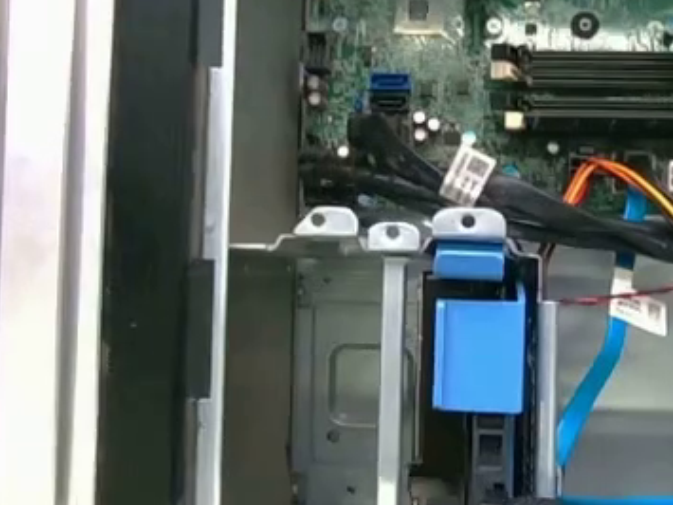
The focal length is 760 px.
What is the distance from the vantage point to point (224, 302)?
0.587 feet

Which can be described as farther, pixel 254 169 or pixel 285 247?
pixel 254 169

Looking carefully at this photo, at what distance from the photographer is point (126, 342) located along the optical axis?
0.175m

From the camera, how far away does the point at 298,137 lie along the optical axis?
0.316 m

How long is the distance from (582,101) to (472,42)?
0.053 meters

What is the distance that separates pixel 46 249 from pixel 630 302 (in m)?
0.268

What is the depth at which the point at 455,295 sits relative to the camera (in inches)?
7.05

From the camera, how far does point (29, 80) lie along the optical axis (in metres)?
0.379

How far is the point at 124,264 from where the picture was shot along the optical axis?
0.175 meters

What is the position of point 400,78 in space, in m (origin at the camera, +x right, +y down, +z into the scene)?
(0.027, -0.073, 0.314)

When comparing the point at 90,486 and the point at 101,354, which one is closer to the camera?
the point at 101,354

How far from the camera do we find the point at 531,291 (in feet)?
0.606

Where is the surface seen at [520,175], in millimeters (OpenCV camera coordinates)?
(78, -32, 311)

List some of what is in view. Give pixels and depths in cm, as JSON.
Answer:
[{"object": "disk", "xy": [476, 348], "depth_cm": 17.5}]

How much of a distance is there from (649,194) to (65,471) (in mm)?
290

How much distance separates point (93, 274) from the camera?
369mm

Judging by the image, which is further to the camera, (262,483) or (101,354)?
(262,483)

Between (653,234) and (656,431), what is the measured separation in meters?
0.109
